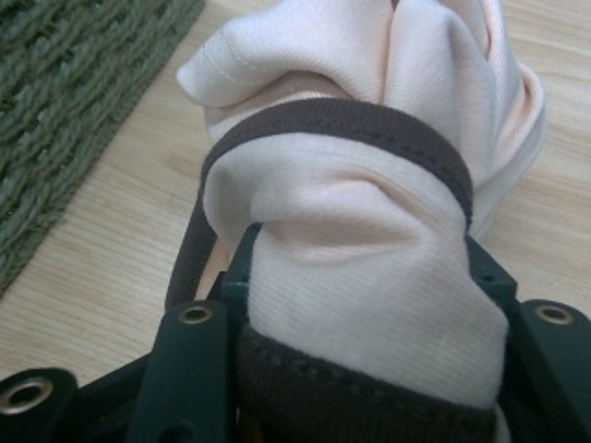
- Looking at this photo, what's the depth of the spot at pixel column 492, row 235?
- About 6.0 inches
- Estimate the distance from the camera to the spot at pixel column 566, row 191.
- About 6.3 inches
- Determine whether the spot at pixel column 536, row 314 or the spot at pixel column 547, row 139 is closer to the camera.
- The spot at pixel column 536, row 314
